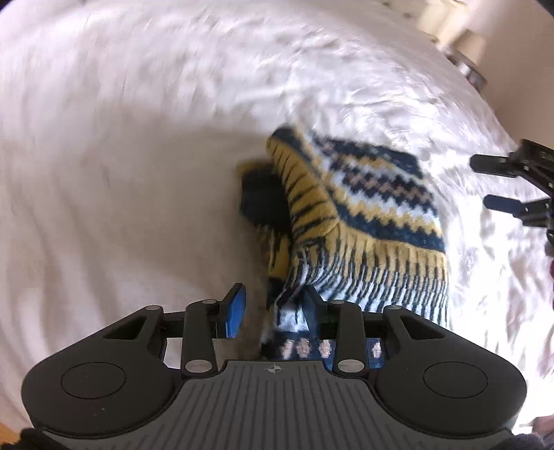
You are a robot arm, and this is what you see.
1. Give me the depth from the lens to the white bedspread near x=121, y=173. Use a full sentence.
The white bedspread near x=121, y=173 has a depth from the camera of 195 mm.
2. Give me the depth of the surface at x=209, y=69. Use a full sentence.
The surface at x=209, y=69 has a depth from the camera of 298 mm.
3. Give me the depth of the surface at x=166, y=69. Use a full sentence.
The surface at x=166, y=69 has a depth from the camera of 273 mm.
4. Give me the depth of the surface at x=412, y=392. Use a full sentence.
The surface at x=412, y=392 has a depth from the camera of 46 mm.
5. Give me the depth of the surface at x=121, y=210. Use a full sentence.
The surface at x=121, y=210 has a depth from the camera of 178 mm.
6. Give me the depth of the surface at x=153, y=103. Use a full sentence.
The surface at x=153, y=103 has a depth from the camera of 241 mm.
